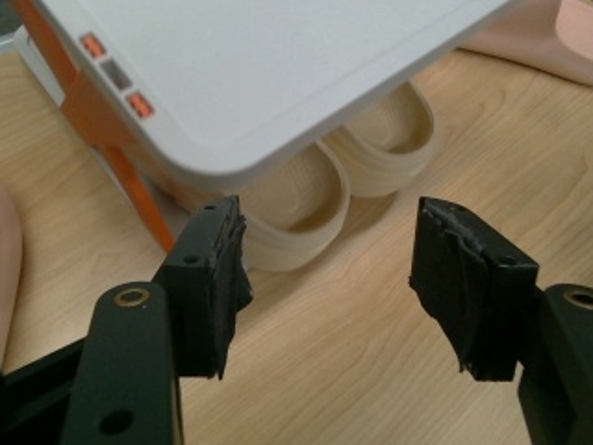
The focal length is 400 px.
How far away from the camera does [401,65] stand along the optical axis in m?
0.148

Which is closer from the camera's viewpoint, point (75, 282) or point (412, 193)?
point (75, 282)

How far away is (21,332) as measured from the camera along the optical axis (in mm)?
241

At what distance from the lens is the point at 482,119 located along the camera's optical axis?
379 millimetres

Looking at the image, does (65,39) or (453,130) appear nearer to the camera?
(65,39)

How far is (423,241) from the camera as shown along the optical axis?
4.01 inches

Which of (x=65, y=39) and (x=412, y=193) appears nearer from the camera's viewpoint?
(x=65, y=39)

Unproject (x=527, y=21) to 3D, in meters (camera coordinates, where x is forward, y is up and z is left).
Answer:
(0.384, 0.192, -0.220)

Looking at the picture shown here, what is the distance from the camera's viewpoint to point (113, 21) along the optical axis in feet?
0.428

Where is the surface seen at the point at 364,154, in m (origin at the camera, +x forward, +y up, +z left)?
(0.264, 0.044, -0.044)

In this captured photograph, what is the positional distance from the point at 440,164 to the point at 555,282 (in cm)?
13.4

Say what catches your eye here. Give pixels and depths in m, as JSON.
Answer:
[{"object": "beige slippers", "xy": [314, 199], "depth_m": 0.258}]

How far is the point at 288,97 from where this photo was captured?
0.134 meters

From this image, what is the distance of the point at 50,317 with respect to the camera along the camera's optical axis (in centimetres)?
24.7

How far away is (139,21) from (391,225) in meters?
0.237

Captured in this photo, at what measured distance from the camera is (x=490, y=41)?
0.392 m

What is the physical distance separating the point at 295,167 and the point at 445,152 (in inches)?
6.52

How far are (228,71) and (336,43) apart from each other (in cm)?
4.2
